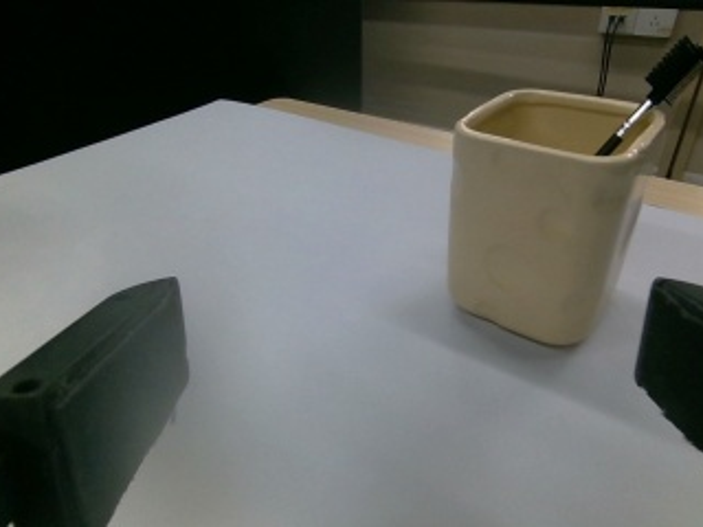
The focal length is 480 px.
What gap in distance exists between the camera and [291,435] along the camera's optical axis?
8.60 inches

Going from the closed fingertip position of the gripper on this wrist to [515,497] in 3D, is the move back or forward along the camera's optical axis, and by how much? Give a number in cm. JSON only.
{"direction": "forward", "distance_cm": 7.4}

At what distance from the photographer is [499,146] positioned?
0.20 metres

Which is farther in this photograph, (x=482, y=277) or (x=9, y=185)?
(x=9, y=185)

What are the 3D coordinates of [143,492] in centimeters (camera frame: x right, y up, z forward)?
(-8.7, -9.6, 20.2)

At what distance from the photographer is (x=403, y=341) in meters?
0.26

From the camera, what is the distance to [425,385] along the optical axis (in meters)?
0.24

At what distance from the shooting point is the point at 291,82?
4.136 ft

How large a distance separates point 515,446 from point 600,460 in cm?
3.5

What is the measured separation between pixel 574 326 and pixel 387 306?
0.10m

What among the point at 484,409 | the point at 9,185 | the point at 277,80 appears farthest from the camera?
the point at 277,80

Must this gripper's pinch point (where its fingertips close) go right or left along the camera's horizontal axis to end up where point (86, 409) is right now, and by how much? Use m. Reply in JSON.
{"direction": "left", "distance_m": 0.047}

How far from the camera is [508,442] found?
206 millimetres

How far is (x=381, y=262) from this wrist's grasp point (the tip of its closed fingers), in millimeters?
210

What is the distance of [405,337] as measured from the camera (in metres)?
0.26

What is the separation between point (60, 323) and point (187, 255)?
0.09m

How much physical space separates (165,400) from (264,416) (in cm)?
15.4

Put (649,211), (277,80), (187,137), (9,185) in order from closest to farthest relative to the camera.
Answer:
(649,211), (9,185), (187,137), (277,80)

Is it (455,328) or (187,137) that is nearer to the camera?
(455,328)

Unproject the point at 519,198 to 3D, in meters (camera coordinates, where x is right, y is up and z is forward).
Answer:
(0.075, 0.029, 0.209)

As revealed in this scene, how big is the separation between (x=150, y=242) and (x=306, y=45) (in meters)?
1.04

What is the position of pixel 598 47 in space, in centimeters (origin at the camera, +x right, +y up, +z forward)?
(67.0, 58.7, 126.1)

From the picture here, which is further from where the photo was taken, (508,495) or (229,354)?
(229,354)

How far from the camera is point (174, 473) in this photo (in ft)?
0.68

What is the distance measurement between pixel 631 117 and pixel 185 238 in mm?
303

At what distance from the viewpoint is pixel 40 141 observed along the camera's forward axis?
91.7 centimetres

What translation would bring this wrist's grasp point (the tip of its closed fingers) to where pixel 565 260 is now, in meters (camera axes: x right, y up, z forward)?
(0.083, 0.008, 0.098)
